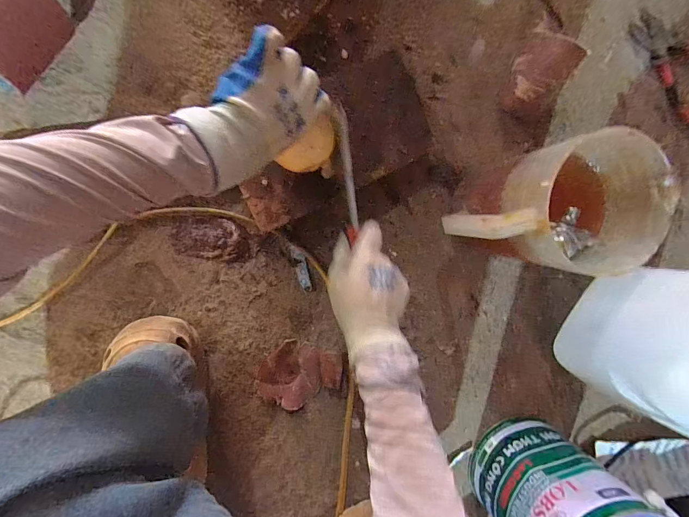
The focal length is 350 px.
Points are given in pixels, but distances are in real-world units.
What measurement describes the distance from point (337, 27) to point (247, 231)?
30.4 cm

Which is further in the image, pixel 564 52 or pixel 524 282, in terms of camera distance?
pixel 524 282

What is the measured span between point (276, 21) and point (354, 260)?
1.124 feet

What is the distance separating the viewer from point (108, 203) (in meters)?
0.234

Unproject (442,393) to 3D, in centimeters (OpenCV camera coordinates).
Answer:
(15.0, 20.5, 53.7)

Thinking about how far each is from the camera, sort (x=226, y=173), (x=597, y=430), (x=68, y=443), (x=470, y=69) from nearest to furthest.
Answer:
(x=68, y=443), (x=226, y=173), (x=470, y=69), (x=597, y=430)

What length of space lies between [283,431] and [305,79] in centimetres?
46.0

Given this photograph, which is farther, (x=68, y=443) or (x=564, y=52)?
(x=564, y=52)

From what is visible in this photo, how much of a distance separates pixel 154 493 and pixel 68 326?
0.369 metres

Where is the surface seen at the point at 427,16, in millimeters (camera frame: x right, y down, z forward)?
(115, -337, 490)

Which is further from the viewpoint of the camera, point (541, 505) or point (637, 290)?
point (637, 290)

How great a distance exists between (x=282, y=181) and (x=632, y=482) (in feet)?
2.422

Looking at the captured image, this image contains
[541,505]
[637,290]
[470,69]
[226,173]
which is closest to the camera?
[226,173]

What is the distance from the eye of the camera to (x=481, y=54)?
1.675ft

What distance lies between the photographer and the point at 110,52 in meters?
0.444

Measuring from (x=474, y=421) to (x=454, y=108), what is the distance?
473 mm

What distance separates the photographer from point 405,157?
46.4 cm

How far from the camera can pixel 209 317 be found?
488 millimetres

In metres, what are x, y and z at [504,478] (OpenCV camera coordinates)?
(0.216, 0.296, 0.474)

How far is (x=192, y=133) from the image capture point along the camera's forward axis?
26.2cm

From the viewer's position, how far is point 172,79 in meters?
0.459

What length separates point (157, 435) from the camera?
11.13 inches

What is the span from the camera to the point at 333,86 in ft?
1.484
